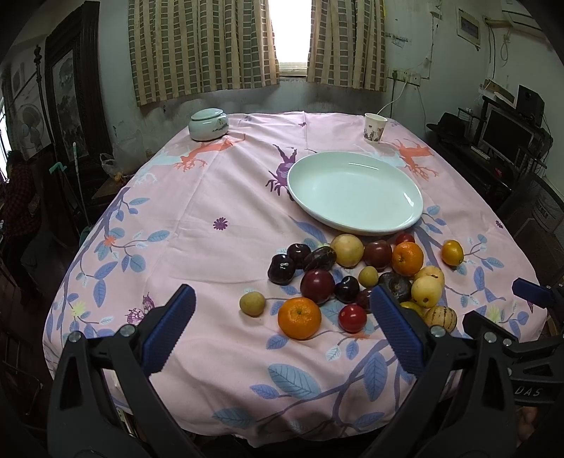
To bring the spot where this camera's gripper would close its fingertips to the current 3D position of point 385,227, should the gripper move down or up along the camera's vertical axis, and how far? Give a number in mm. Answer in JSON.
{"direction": "up", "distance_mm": 28}

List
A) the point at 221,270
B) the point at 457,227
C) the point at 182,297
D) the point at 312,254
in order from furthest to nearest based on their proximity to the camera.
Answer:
1. the point at 457,227
2. the point at 221,270
3. the point at 312,254
4. the point at 182,297

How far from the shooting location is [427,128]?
1171 mm

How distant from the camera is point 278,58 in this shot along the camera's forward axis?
3.276 feet

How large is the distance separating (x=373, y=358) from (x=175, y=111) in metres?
1.516

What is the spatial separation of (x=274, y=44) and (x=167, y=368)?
134.2 centimetres

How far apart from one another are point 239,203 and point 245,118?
538 millimetres

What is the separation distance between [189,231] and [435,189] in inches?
20.47

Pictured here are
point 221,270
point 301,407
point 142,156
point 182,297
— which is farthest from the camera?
point 142,156

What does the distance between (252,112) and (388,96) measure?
87.2 centimetres

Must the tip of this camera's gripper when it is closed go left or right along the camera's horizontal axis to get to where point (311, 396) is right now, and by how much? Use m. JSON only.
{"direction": "right", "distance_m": 0.027}

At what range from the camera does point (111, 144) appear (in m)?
1.220

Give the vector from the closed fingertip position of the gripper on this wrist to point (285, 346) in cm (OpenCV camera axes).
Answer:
(0.4, 8.7, 5.9)

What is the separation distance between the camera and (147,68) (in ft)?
2.884

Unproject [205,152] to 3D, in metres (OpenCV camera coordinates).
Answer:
(-0.211, -0.197, 0.553)

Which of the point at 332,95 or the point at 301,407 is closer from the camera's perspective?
the point at 301,407

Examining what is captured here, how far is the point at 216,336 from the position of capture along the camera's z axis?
203 millimetres

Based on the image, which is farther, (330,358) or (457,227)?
(457,227)

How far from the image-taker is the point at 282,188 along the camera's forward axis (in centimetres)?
39.4

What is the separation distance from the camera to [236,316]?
22.5cm

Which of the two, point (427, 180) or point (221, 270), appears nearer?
point (221, 270)

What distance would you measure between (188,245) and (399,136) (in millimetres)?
714

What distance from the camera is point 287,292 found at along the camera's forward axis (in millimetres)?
251

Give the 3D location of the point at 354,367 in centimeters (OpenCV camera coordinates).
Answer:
(6.6, 13.0, 15.6)

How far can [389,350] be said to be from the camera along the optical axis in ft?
0.538

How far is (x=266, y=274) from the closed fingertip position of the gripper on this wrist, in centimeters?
14.4

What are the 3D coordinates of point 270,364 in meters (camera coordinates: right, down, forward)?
(-0.010, 0.134, 0.174)
